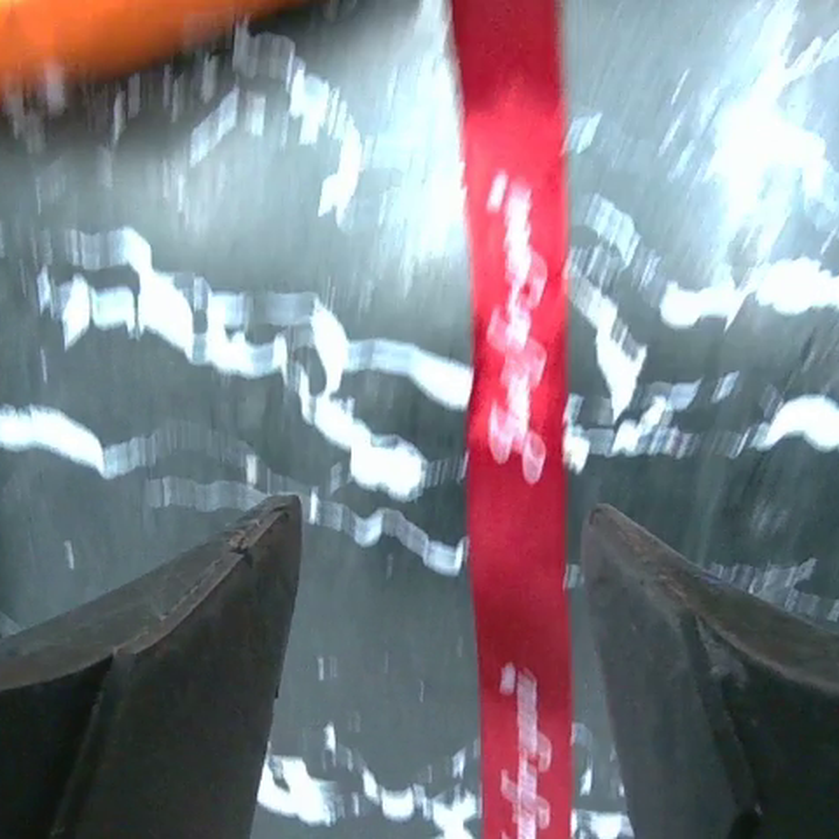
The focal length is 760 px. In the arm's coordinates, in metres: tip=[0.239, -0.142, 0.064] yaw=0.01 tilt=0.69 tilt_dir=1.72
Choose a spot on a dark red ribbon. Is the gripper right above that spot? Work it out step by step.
Dark red ribbon: pixel (516, 420)
Spot straight below the gripper: (461, 457)
Gap right in the image: about 0.014 m
Gap up in the image: about 0.010 m
Image right, in the arm's axes = (cos(yaw), sin(yaw)) = (cos(0.01), sin(0.01)) = (1.000, 0.010)
Image up, in the arm's axes = (-sin(yaw), cos(yaw)) = (-0.010, 1.000)
Move = gap right * image right + gap up * image up = 0.014 * (1.000, 0.010) + 0.010 * (-0.010, 1.000) = (0.014, 0.010) m
Goal = tip + move = (0.239, -0.142) + (0.014, 0.010) = (0.253, -0.132) m
Length of the move = sqrt(0.014^2 + 0.010^2) = 0.017 m
Lined up (within 0.02 m)? 0.017 < 0.02, so yes
